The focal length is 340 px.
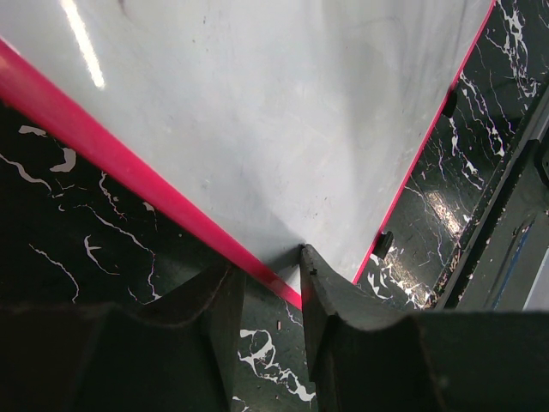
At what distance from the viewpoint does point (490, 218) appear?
393mm

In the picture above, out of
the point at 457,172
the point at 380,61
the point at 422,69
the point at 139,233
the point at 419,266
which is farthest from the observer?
the point at 457,172

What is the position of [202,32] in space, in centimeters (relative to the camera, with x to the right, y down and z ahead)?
(-1.6, -3.9, 7.2)

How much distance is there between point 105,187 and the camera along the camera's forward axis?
0.185m

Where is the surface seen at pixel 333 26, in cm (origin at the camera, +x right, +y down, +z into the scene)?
(2.1, -6.7, 12.1)

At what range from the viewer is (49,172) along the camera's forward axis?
172 mm

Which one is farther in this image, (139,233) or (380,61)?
(139,233)

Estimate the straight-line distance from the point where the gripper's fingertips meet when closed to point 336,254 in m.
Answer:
0.060

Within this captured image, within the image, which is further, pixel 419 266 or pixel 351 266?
pixel 419 266

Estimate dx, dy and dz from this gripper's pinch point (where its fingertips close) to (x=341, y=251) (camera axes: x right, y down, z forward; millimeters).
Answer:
(42, 6, 52)

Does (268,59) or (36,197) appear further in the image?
(36,197)

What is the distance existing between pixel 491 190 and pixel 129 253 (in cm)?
39.5

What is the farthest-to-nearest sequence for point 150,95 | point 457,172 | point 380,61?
point 457,172 → point 380,61 → point 150,95

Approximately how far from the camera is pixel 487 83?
0.377m

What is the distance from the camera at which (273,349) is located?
24.2 centimetres

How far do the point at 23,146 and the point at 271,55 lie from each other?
0.476 feet

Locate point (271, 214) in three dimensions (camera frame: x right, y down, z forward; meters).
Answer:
(-0.002, 0.002, 0.118)

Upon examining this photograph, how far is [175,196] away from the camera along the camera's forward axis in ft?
0.255

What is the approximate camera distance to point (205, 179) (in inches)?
3.35

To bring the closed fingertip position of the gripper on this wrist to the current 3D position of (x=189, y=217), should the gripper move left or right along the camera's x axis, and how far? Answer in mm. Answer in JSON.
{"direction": "left", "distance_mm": 20}

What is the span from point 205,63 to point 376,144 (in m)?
0.143

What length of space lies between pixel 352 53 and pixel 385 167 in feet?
0.332

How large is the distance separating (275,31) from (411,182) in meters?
0.256

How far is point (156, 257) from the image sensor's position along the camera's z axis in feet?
0.656

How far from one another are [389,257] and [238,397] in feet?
0.561

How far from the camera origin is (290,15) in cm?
9.8

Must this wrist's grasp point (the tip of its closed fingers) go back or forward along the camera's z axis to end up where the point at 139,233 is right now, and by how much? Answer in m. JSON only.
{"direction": "forward", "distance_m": 0.046}
